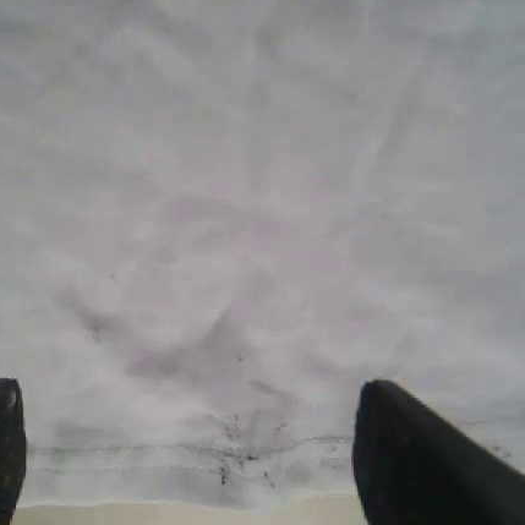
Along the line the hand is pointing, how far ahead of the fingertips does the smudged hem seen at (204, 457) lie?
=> Estimated 6.4cm.
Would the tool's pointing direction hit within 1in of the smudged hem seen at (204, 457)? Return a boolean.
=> false
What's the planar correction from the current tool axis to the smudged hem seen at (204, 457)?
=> Move 0.6cm right and 6.1cm down.
